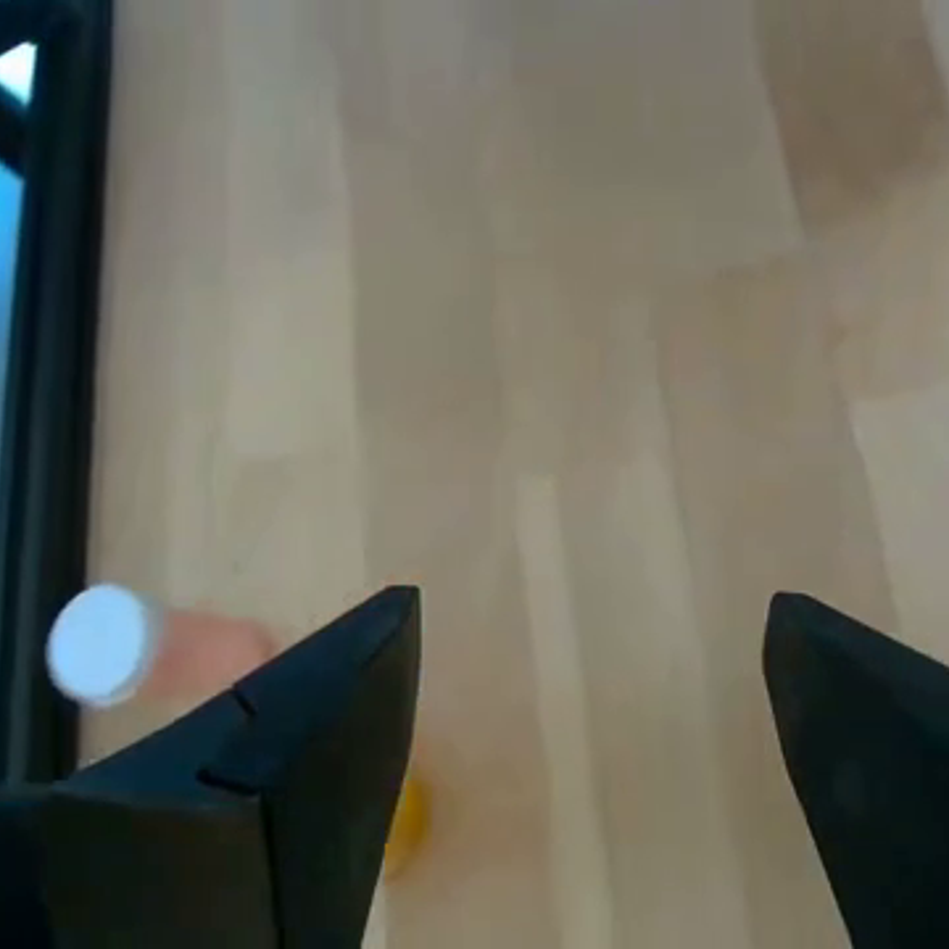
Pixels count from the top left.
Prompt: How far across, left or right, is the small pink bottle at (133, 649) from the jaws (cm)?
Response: Left 9.9 centimeters.

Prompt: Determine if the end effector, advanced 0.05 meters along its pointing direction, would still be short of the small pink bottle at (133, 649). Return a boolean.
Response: True

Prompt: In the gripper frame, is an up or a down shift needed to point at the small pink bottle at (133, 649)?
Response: Down.

